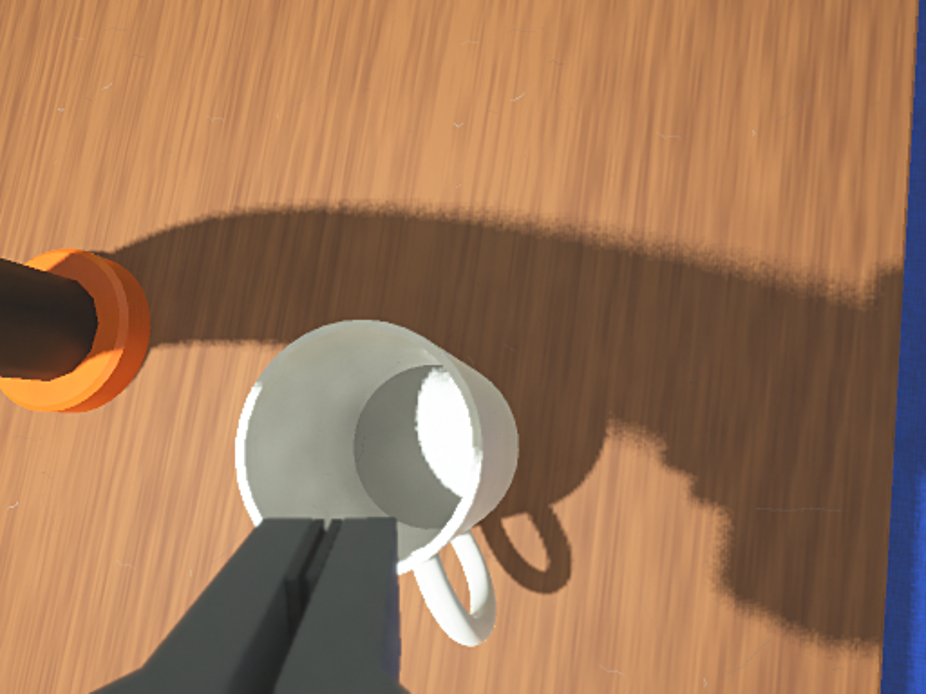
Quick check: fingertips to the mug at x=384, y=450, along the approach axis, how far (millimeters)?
About 199 mm along the axis.

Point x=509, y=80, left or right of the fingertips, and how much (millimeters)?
45 mm to the right to line up with point x=509, y=80.

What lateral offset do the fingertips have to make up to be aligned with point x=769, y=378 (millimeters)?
158 mm to the right, roughly.

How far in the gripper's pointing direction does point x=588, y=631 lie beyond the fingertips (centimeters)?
16 cm from the fingertips.

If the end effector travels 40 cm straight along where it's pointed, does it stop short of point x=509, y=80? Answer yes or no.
No

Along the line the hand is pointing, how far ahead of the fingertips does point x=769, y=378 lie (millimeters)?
Roughly 181 mm.

